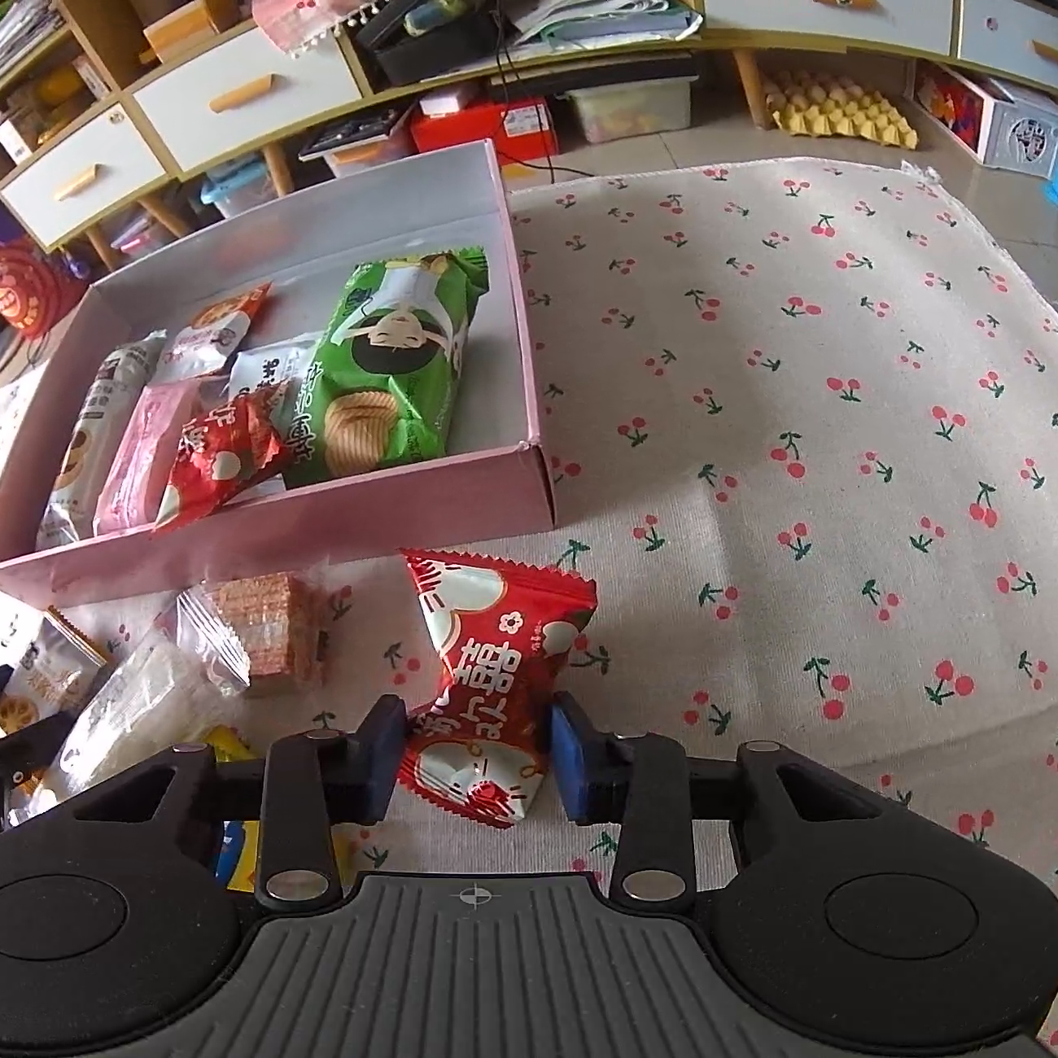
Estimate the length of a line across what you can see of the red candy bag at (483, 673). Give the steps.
Physical span ~ 5.9 cm
Edge pixels: (458, 816), (504, 559)
Span in pixels = sqrt((504 - 458)**2 + (816 - 559)**2) = 261 px
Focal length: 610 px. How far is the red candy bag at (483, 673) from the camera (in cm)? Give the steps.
Depth = focal length * physical span / span in pixels = 610 * 5.9 / 261 = 13.8 cm
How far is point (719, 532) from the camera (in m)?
0.177
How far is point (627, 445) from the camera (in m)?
0.201
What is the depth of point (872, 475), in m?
0.171
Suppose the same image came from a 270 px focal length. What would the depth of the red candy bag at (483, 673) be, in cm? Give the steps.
Depth = focal length * physical span / span in pixels = 270 * 5.9 / 261 = 6.1 cm
